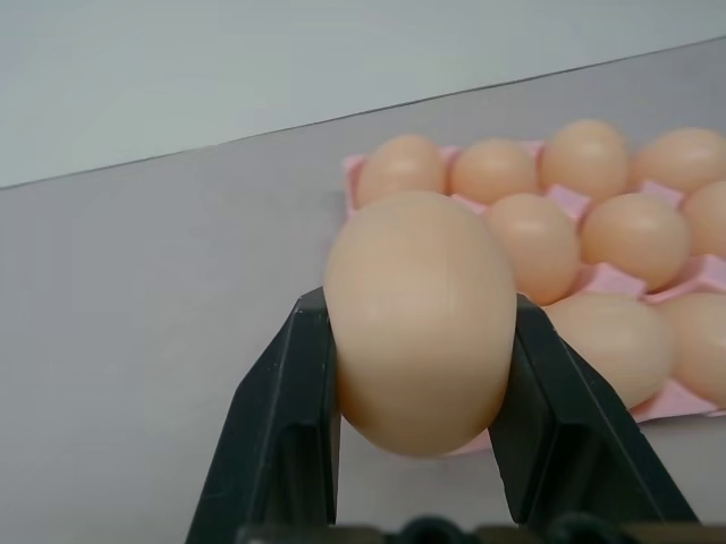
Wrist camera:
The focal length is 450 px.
The distance from the camera to the light orange-tan egg near (420, 323) is 6.7 centimetres.
The spot at pixel (368, 350) has a depth from the camera of 6.9 centimetres.
The spot at pixel (396, 237) appears at a camera distance of 7.5 centimetres.
Of the spot at pixel (545, 153) and the spot at pixel (454, 400), the one in front from the camera's view is the spot at pixel (454, 400).
